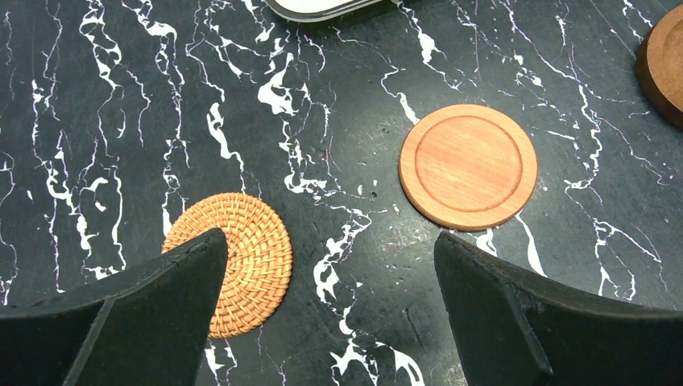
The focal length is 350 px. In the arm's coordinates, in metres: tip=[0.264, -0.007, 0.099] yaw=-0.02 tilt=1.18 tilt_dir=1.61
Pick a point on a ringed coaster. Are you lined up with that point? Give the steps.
Ringed coaster: at (468, 164)
Where the gripper would land, going straight down: (348, 261)
Error right in the image ≈ 0.082 m
Error up in the image ≈ 0.063 m
Image right, in the arm's axes = (cos(yaw), sin(yaw)) = (cos(-0.02), sin(-0.02)) = (1.000, -0.020)
Image up, in the arm's axes = (-sin(yaw), cos(yaw)) = (0.020, 1.000)
Move = error right × image right + error up × image up = 0.082 × (1.000, -0.020) + 0.063 × (0.020, 1.000) = (0.083, 0.061) m
New position = tip + move = (0.264, -0.007) + (0.083, 0.061) = (0.347, 0.054) m
Length of the move = √(0.083² + 0.061²) = 0.103 m
Lined up (within 0.02 m)? 0.103 ≥ 0.02, so no
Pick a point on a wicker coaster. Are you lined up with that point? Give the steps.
Wicker coaster: at (233, 212)
Where the gripper would land, going straight down: (348, 261)
Error right in the image ≈ -0.081 m
Error up in the image ≈ 0.034 m
Image right, in the arm's axes = (cos(yaw), sin(yaw)) = (cos(-0.02), sin(-0.02)) = (1.000, -0.020)
Image up, in the arm's axes = (-sin(yaw), cos(yaw)) = (0.020, 1.000)
Move = error right × image right + error up × image up = -0.081 × (1.000, -0.020) + 0.034 × (0.020, 1.000) = (-0.080, 0.036) m
New position = tip + move = (0.264, -0.007) + (-0.080, 0.036) = (0.184, 0.029) m
Length of the move = √((-0.080)² + 0.036²) = 0.088 m
Lined up (within 0.02 m)? 0.088 ≥ 0.02, so no
